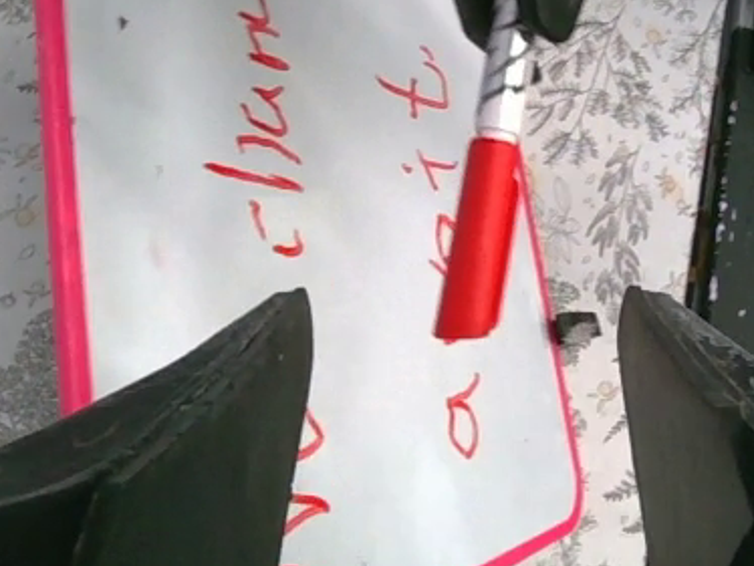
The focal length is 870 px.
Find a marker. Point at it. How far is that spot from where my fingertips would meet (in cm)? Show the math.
Where the fingertips would meet: at (466, 312), depth ≈ 14.9 cm
Marker: at (478, 258), depth ≈ 17.4 cm
Ahead = object depth − fingertip depth = 17.4 − 14.9 = 2.5 cm
Right of the fingertips ≈ 0.2 cm
Down from the fingertips ≈ -0.7 cm
Distance = √(ahead² + right² + down²) = √(2.5² + 0.2² + (-0.7)²) = 2.6 cm
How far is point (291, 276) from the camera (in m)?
0.281
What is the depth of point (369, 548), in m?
0.279
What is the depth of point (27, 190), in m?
0.421
